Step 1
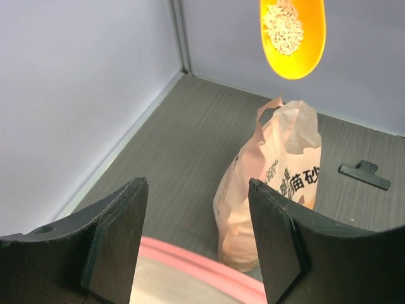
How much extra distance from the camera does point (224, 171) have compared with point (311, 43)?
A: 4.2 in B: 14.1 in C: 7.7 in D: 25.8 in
B
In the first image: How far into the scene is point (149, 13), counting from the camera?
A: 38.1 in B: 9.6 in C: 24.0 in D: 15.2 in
C
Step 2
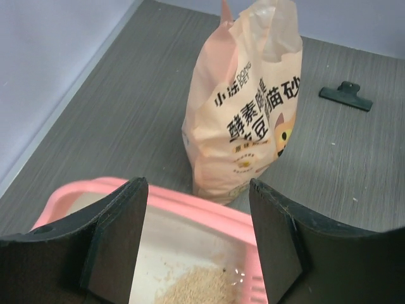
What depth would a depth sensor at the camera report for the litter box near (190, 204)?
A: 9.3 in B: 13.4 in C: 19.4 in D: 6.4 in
B
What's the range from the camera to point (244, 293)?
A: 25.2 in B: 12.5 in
B
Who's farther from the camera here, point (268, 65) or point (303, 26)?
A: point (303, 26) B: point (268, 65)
A
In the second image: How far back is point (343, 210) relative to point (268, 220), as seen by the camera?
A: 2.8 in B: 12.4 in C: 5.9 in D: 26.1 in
B
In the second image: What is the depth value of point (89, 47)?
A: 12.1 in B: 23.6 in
B
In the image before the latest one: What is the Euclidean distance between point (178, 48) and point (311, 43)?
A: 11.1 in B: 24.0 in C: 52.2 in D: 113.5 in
B
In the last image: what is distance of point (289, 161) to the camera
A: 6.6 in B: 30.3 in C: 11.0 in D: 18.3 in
D
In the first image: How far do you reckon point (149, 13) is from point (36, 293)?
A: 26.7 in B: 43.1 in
A
